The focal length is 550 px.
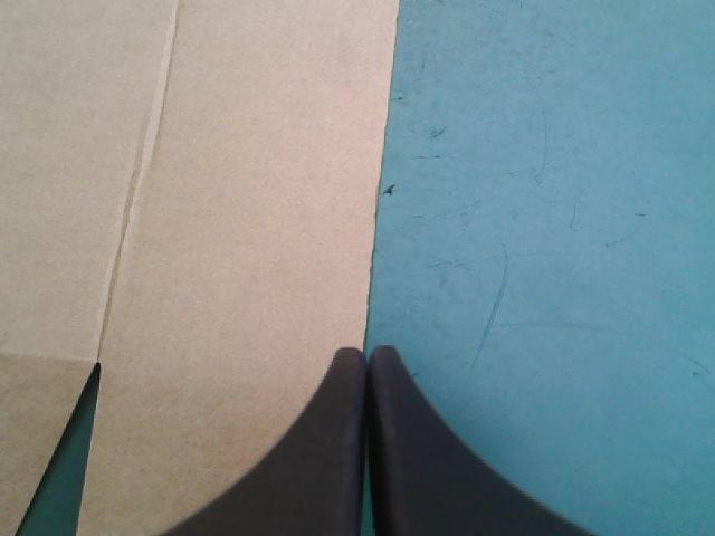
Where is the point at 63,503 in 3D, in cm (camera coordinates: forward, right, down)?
(20.5, -10.8, 9.6)

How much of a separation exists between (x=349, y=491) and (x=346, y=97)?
193mm

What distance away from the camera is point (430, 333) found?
21.5 centimetres

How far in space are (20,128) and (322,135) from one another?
0.128m

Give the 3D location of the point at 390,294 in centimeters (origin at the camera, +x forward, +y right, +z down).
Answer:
(21.9, 1.4, 2.1)

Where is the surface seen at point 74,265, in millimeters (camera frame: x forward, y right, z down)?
(223, -113, 9)

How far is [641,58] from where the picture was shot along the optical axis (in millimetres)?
238

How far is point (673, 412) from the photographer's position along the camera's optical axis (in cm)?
20.6

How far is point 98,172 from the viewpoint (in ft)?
0.760

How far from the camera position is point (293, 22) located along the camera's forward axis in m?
0.246

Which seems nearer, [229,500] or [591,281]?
[229,500]

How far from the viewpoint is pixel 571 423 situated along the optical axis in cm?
20.6

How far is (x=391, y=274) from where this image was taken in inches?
8.68

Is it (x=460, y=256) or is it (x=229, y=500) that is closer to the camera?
(x=229, y=500)

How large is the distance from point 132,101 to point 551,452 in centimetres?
22.0

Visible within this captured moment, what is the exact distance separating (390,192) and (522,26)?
95 millimetres

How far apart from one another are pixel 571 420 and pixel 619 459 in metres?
0.021

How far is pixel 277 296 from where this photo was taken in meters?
0.219

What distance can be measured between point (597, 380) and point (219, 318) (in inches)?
5.76

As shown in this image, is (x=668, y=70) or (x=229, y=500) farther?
(x=668, y=70)

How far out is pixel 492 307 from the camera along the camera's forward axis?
21.6 cm
